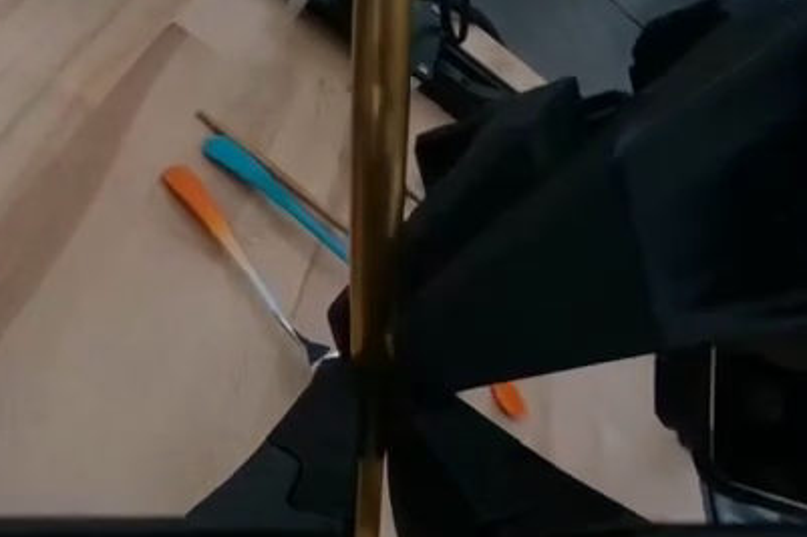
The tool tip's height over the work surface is seventeen centimetres.
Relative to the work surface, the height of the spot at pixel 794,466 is eighteen centimetres.
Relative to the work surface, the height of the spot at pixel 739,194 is twenty-two centimetres.
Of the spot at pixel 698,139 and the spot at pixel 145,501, the spot at pixel 145,501 is lower.
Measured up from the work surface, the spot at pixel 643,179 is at twenty-two centimetres.
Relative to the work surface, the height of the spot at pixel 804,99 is twenty-four centimetres.
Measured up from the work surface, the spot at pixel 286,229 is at zero centimetres.
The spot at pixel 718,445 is seventeen centimetres above the work surface.
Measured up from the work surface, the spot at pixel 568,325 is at twenty centimetres.
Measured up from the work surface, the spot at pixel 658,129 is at twenty-two centimetres.
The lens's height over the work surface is twenty-five centimetres.
